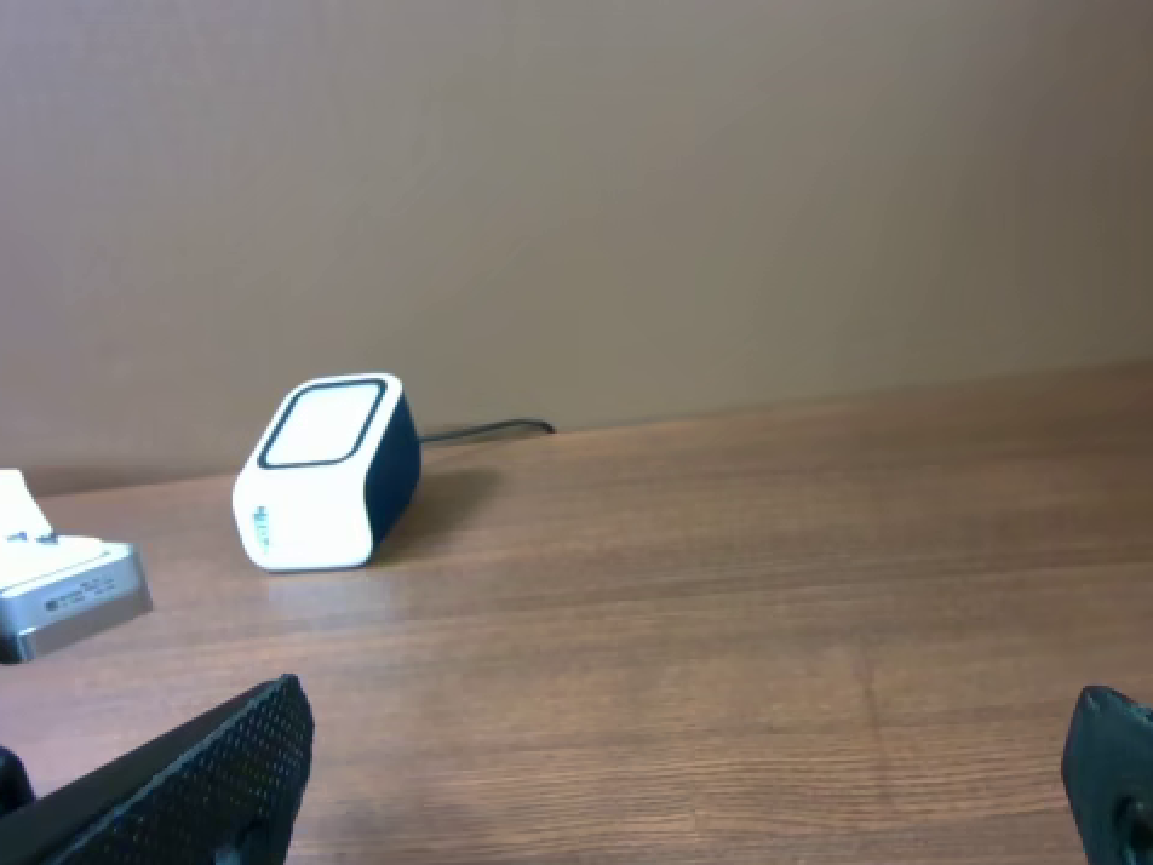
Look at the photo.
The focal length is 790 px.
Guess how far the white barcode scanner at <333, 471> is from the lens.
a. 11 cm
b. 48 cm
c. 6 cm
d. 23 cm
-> b
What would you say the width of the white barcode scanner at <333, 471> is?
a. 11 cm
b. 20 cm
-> a
